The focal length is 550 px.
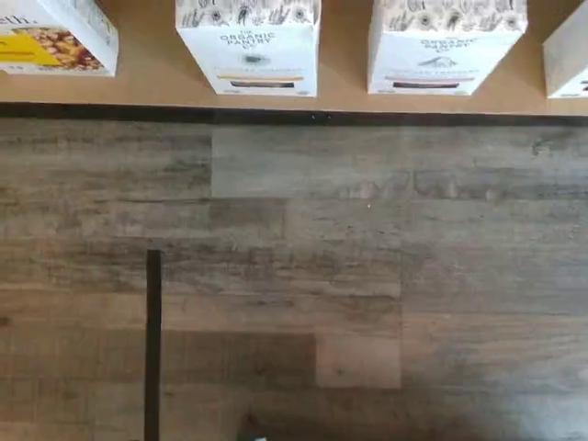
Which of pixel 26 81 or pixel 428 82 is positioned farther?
pixel 26 81

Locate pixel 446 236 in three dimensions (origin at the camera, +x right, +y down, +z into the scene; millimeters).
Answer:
(185, 8, 706)

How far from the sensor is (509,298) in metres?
0.697

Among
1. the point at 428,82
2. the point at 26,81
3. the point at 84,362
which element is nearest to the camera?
the point at 428,82

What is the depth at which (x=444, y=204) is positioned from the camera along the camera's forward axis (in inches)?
27.93

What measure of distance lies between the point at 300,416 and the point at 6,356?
1.270ft

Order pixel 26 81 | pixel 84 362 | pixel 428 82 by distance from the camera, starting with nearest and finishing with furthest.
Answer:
1. pixel 428 82
2. pixel 26 81
3. pixel 84 362

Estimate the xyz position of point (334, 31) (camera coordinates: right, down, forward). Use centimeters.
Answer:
(3.9, -23.6, 66.2)

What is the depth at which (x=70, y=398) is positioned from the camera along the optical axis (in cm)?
71.2

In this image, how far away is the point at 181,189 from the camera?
0.726 m

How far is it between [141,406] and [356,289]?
1.018 ft

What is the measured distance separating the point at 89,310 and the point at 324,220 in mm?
325

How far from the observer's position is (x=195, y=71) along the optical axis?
0.662 meters

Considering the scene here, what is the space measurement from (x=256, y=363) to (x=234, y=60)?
37.1cm

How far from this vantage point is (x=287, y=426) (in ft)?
2.283

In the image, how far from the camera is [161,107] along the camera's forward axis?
66.7cm

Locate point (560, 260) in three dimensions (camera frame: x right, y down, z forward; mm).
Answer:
(324, 37, 698)

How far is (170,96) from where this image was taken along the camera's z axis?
26.04 inches

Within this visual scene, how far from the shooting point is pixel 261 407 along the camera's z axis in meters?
0.699

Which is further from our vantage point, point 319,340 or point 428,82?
point 319,340

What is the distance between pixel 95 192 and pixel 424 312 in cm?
45.4

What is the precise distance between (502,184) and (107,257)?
0.517 meters
